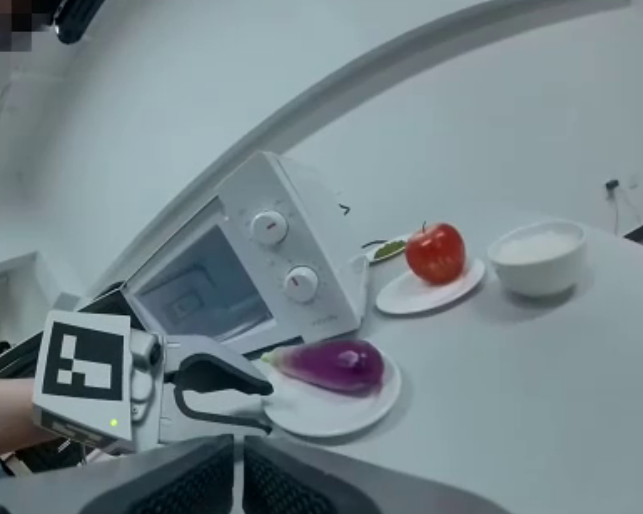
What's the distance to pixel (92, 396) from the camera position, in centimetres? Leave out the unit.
9.3
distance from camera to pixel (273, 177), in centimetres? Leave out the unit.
28.7
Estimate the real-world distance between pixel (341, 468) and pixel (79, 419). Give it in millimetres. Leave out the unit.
146
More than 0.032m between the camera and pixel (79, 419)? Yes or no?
yes
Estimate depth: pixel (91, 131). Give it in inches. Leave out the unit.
54.8
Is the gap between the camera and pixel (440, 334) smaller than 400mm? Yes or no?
yes
